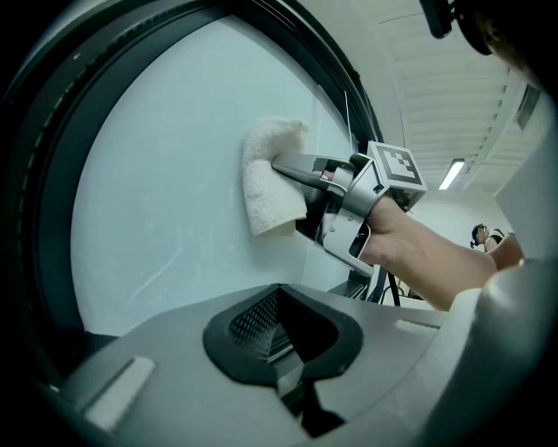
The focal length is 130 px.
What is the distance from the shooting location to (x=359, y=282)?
0.528 metres

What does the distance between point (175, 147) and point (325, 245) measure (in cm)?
21.4

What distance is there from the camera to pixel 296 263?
0.289 meters

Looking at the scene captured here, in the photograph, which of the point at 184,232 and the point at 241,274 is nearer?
the point at 184,232

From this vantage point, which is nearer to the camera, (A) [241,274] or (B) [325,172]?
(B) [325,172]

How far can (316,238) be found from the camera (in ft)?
0.572

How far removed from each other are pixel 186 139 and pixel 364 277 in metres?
0.738

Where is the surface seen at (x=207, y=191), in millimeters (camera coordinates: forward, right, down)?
(161, -96, -40)

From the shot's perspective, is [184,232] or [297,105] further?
[297,105]

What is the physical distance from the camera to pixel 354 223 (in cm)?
12.2

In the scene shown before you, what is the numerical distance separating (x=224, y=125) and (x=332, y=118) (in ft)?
1.512

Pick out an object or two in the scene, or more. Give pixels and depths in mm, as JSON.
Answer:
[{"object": "cloth", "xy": [266, 188], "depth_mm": 166}]

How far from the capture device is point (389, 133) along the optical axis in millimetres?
1395

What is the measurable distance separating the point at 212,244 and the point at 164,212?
0.073 meters

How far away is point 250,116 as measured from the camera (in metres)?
0.196

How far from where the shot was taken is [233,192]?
0.612ft

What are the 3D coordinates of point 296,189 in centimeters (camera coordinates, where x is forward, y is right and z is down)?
(16.8, 2.2, -4.1)

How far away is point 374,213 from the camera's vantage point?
0.386ft
